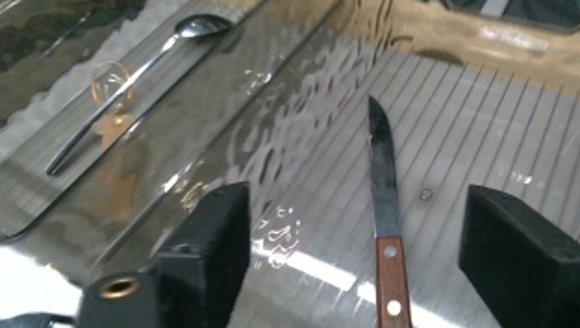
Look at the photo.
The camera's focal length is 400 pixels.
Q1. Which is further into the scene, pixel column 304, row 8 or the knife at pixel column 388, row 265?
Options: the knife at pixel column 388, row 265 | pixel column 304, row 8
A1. pixel column 304, row 8

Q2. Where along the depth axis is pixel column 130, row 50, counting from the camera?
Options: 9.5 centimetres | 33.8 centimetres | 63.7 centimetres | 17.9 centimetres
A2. 33.8 centimetres

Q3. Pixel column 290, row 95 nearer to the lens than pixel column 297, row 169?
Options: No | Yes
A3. Yes

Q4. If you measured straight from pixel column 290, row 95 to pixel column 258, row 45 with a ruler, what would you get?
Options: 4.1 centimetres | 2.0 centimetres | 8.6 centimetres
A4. 4.1 centimetres

